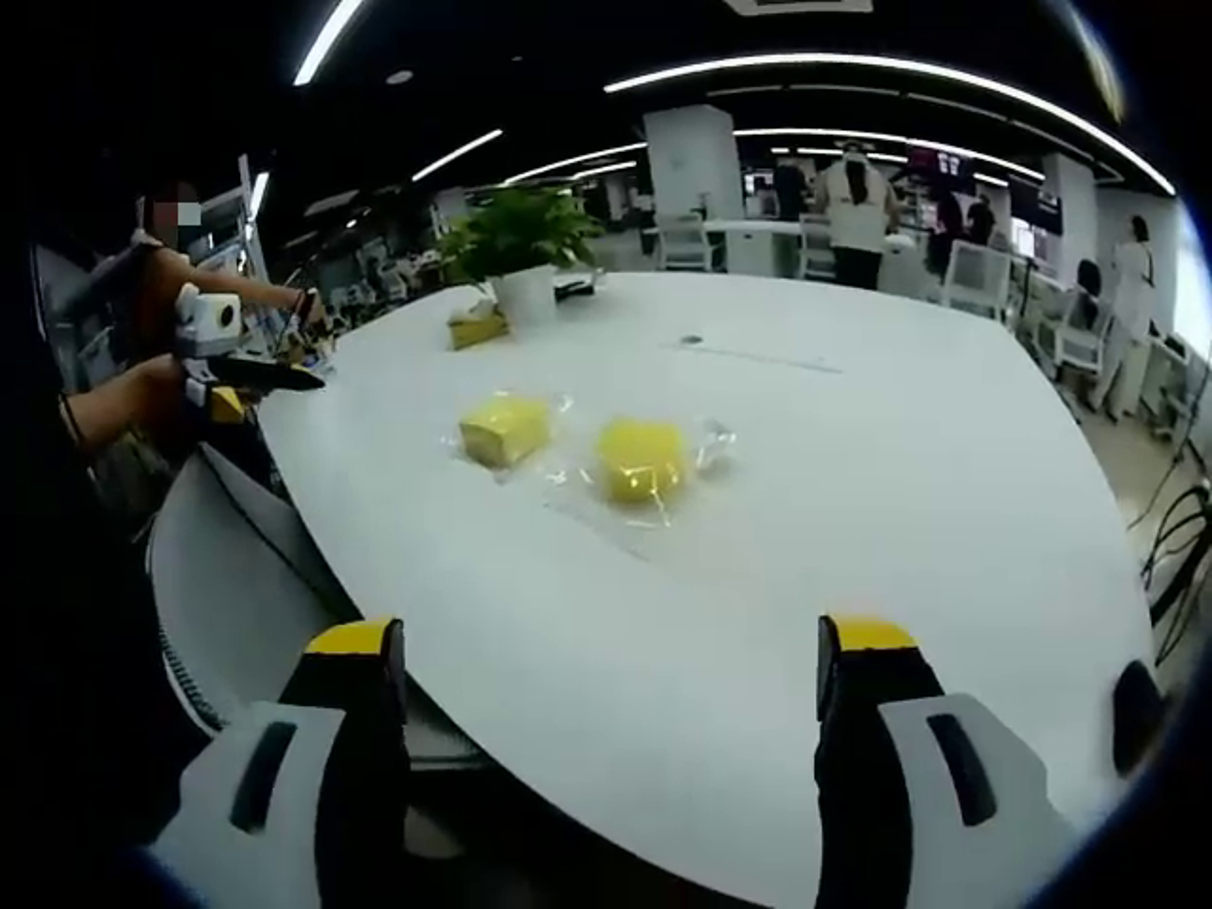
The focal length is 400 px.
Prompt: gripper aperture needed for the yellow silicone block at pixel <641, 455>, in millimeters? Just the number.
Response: 71

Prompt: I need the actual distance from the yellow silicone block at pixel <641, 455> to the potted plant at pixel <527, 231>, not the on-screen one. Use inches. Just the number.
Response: 26.2

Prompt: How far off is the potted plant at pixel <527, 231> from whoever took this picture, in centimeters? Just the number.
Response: 75.7

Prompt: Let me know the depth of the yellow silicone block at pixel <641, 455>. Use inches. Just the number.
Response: 13.0

